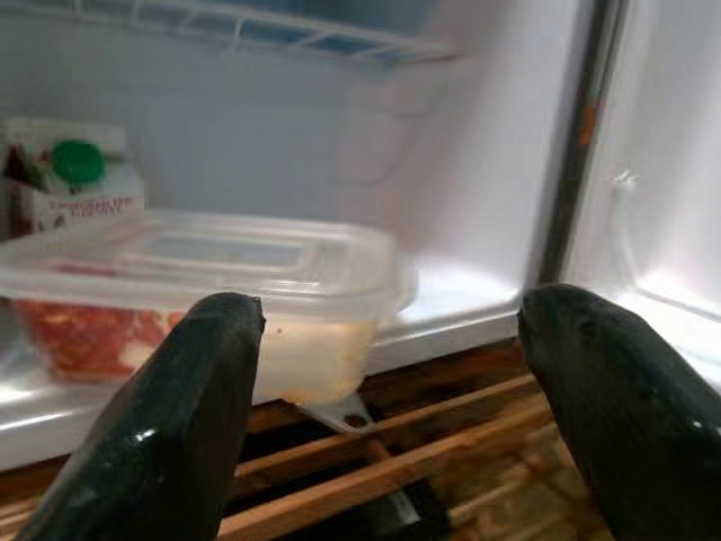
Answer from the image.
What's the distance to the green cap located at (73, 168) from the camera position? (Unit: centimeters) 28.4 centimeters
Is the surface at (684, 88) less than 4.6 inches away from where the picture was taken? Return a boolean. false
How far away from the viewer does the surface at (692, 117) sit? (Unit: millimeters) 252 millimeters
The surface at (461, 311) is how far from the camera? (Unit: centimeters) 33.4 centimeters
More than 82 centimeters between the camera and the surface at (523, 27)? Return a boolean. false
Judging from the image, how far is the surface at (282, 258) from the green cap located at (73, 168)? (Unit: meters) 0.149 meters
